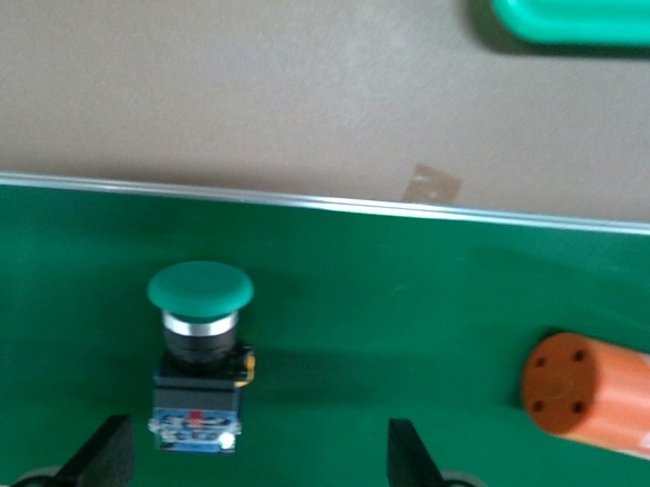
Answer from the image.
Q: Would a gripper moving from the cylinder @ (586, 387) to the green-capped button @ (198, 289) need to go leftward in the frame?
A: yes
Q: Judging by the camera image, is 'the gripper is not to the right of the cylinder @ (586, 387)' true or false?
A: true
Q: Which side should I shove the green-capped button @ (198, 289) from, right or left, so it slides out of the frame across the more distant side edge?
A: left
